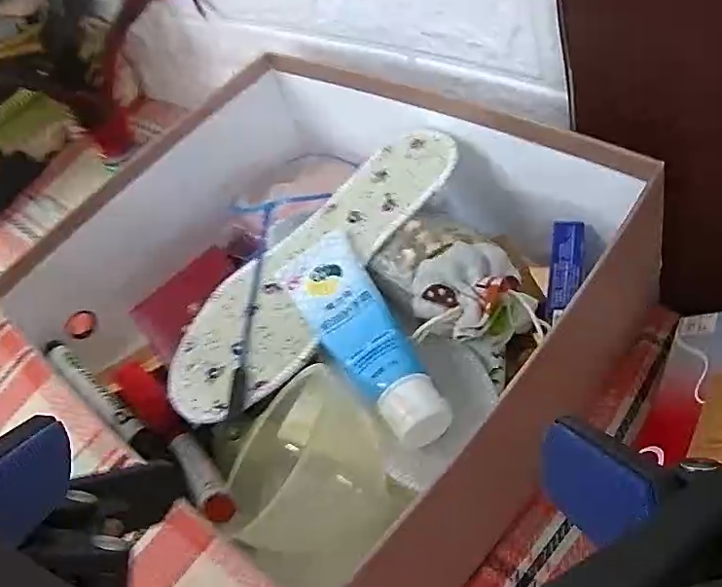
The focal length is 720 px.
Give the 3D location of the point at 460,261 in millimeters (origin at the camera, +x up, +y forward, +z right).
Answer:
(16, 356, 49)

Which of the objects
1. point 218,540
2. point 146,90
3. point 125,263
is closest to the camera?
point 218,540

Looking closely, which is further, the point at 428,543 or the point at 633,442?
the point at 633,442

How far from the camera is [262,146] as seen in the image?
525 mm

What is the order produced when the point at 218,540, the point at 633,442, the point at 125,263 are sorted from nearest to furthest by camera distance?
the point at 633,442
the point at 218,540
the point at 125,263

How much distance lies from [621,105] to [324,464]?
23.4cm

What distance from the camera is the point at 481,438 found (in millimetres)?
272

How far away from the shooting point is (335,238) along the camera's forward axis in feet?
1.35

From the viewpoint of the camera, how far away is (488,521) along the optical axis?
0.32 meters

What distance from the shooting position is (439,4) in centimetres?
39.8

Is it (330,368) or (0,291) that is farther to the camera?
(0,291)

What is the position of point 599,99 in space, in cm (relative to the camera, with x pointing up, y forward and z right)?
(9.8, 35.4, 12.5)

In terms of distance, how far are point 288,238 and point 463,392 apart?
0.15 meters

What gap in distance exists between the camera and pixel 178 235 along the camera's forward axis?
1.646ft

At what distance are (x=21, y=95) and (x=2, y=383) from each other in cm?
25.4

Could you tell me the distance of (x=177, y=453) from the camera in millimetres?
378

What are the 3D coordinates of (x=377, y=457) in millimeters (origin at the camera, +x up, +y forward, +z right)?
(-76, 333, 8)

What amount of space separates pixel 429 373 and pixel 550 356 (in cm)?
7.1

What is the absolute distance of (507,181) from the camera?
0.42m

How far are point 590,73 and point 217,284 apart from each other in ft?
0.80

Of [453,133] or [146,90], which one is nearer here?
[453,133]

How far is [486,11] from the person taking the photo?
0.38 m

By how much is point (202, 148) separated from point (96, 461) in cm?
22.6
